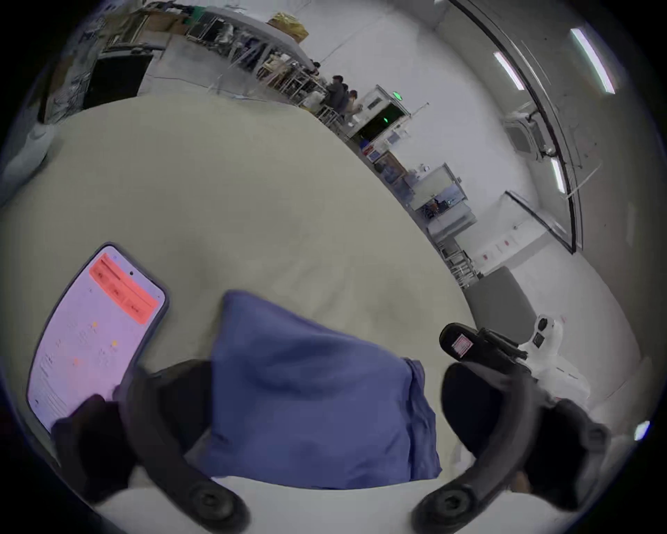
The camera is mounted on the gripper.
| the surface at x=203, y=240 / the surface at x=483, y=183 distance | 874 cm |
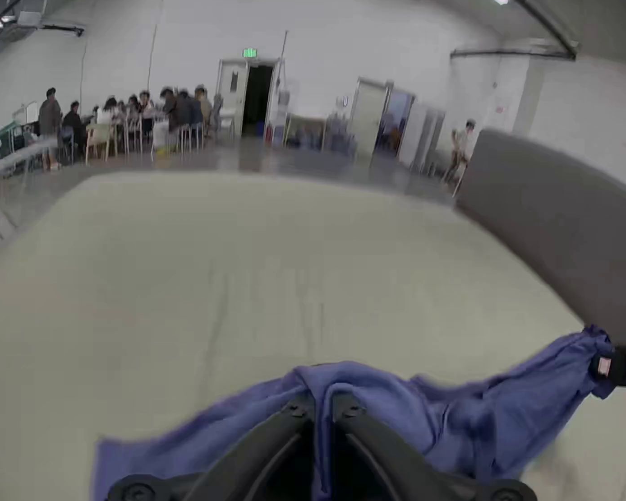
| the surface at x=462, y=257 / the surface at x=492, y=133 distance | 82 cm |
